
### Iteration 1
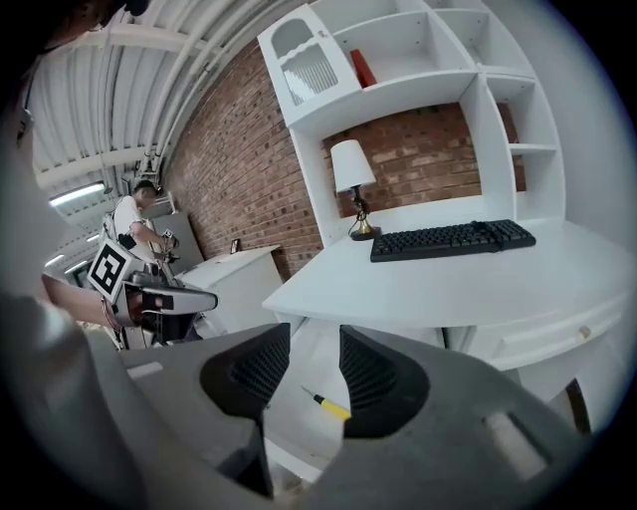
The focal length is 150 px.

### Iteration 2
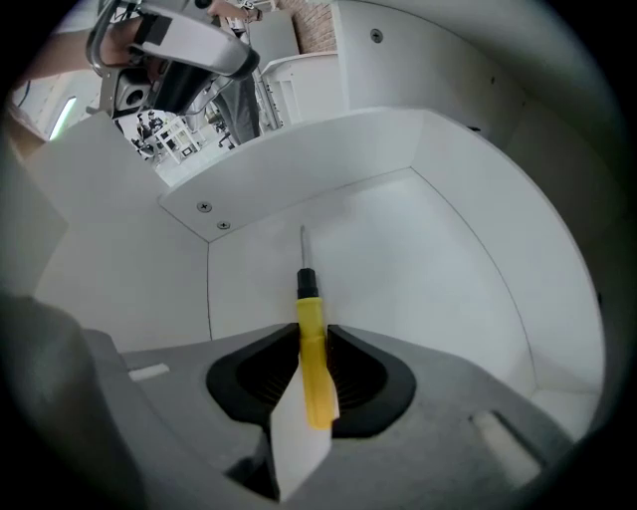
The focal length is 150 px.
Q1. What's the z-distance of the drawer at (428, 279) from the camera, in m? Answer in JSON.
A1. {"result_m": 0.109}

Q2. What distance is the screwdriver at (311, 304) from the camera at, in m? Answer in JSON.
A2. {"result_m": 0.109}

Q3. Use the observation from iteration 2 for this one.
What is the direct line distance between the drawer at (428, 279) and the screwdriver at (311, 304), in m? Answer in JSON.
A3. {"result_m": 0.100}

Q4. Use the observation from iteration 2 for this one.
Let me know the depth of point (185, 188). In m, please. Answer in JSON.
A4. {"result_m": 0.101}

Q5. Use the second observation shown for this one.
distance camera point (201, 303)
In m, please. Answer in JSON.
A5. {"result_m": 0.126}

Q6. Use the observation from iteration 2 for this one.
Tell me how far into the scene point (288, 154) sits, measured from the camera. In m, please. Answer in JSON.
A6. {"result_m": 0.112}

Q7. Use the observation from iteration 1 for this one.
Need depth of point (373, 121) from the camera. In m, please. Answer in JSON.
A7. {"result_m": 0.564}

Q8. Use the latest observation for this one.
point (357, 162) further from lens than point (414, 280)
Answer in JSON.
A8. {"result": true}

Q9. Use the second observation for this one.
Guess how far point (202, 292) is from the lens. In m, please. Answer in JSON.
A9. {"result_m": 0.132}

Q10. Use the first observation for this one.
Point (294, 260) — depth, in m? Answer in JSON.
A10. {"result_m": 1.153}

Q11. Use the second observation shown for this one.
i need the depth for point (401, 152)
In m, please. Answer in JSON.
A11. {"result_m": 0.135}

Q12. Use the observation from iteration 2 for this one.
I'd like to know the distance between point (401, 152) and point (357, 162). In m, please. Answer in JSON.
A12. {"result_m": 0.057}

